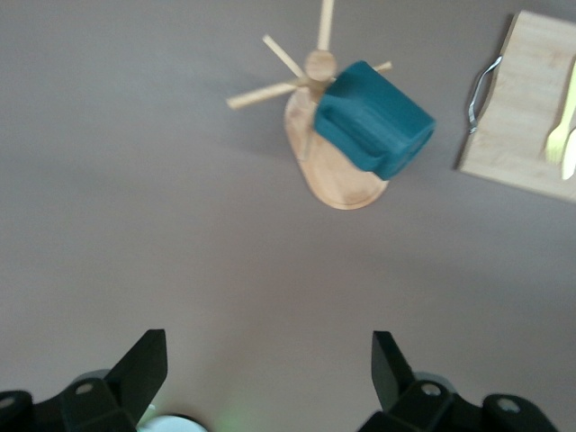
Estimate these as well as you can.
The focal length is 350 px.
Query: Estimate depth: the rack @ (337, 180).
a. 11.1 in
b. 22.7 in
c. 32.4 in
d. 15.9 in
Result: b.
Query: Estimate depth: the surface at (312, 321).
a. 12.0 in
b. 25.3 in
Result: b.
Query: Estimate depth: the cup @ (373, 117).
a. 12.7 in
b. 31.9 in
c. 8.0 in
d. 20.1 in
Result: a.
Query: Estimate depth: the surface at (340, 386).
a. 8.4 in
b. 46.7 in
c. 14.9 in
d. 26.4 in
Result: d.
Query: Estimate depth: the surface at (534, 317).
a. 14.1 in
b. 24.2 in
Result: b.
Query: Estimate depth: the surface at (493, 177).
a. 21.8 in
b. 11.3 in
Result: a.
